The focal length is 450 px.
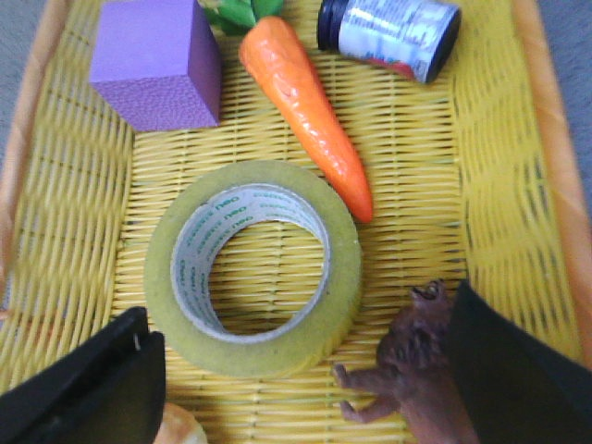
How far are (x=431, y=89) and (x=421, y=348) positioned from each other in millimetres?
169

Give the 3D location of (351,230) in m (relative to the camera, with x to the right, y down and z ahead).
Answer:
(0.029, 0.010, 0.228)

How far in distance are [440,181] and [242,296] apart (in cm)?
13.9

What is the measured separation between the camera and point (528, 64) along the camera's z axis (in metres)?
0.232

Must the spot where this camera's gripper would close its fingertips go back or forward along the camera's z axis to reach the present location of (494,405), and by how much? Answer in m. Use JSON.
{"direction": "back", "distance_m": 0.022}

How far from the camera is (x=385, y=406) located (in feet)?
0.725

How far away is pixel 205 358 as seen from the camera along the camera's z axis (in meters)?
0.214

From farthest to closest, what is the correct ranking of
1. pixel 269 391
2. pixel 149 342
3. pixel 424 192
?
pixel 424 192
pixel 269 391
pixel 149 342

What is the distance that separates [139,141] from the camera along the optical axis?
1.045ft

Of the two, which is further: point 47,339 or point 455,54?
point 455,54

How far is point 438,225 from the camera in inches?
10.57

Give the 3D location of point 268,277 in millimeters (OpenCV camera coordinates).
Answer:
(-15, 41, 277)

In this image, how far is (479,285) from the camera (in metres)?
0.247

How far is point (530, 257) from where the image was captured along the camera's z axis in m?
0.216

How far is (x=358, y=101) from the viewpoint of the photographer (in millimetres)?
306

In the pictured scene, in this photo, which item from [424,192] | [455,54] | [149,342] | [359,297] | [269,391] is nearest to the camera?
[149,342]

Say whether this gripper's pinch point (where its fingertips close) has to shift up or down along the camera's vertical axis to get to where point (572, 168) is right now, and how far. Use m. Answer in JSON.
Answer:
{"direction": "up", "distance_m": 0.051}

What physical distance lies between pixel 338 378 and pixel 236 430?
7.2 centimetres

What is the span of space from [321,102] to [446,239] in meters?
0.110

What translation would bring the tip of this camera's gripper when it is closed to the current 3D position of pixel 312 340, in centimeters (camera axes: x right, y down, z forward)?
(0.6, 2.8, 9.4)

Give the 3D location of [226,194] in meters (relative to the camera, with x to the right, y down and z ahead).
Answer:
(-0.036, -0.009, 0.247)

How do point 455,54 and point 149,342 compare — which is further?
point 455,54

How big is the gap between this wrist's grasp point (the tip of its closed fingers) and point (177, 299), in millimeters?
125

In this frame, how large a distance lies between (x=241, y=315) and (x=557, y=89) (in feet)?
0.673

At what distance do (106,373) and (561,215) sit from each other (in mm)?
194

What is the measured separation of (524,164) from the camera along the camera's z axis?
0.738 ft
